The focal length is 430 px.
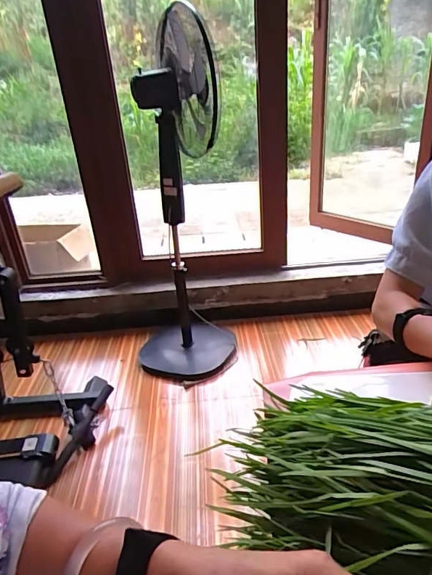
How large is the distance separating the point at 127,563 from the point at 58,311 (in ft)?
7.054

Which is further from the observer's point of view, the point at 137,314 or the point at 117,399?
the point at 137,314

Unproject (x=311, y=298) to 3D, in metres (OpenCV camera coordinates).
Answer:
(0.483, 0.060, 2.182)

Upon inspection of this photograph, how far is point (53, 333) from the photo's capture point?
2.308 meters

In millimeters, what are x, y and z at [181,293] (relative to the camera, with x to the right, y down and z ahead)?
(-171, 34, 2144)

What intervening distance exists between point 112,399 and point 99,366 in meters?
0.272

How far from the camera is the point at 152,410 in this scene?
1.699 metres

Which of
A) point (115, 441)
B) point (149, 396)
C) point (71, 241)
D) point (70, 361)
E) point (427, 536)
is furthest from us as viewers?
point (71, 241)

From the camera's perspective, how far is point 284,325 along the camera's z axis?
2.088m

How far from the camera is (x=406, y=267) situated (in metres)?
0.739

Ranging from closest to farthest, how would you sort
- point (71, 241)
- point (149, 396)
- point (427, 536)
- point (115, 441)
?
point (427, 536) → point (115, 441) → point (149, 396) → point (71, 241)

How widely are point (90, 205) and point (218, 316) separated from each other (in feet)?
2.766

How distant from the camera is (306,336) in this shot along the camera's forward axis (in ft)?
6.587

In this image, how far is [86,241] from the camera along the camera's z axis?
8.519 feet

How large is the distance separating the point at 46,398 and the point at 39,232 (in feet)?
3.770

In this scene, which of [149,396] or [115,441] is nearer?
[115,441]

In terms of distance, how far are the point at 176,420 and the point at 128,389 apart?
0.308m

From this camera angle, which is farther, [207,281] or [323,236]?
[323,236]

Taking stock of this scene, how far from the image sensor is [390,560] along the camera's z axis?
0.331 m

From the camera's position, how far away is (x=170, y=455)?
4.774 feet

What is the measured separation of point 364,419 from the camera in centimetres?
43.5

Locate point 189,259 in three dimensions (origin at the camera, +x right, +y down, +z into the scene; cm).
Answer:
(-13.6, -14.3, 228.7)

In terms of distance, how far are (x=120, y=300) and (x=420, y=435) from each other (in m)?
1.989
